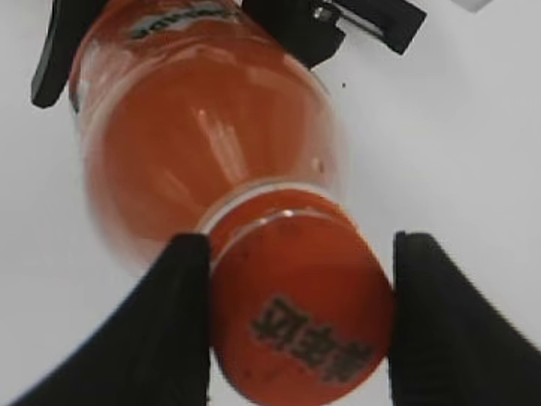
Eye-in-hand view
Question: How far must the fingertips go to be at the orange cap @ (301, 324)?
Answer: 1.4 centimetres

